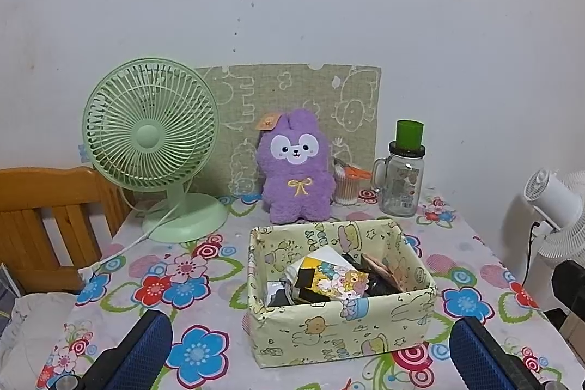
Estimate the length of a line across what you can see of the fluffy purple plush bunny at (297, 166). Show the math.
Real span ≈ 13.1 cm
Endpoints: (261, 172), (329, 162)
Apparent span = √((329 - 261)² + (172 - 162)²) = 69 px
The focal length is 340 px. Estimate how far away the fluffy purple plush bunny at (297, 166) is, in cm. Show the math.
Depth = focal length × real span / apparent span = 340 × 13.1 / 69 = 64.6 cm
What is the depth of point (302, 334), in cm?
31.5
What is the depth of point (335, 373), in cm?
34.7
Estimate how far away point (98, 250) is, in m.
0.75
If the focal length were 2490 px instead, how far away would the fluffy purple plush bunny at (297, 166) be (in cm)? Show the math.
Depth = focal length × real span / apparent span = 2490 × 13.1 / 69 = 472.7 cm
